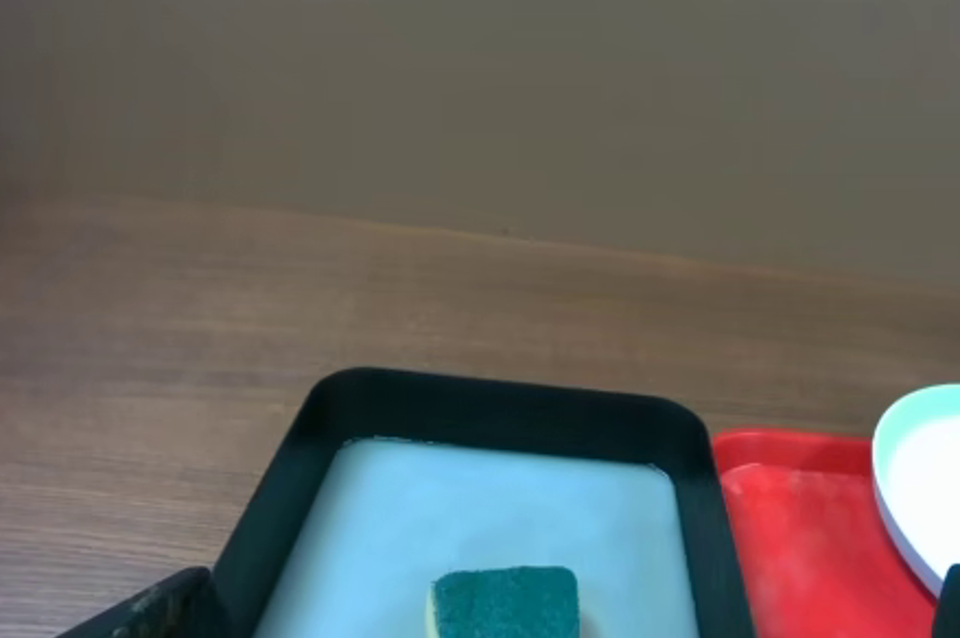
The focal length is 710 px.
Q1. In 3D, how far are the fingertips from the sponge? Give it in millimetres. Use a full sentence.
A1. The Euclidean distance from the gripper fingertips to the sponge is 166 mm.

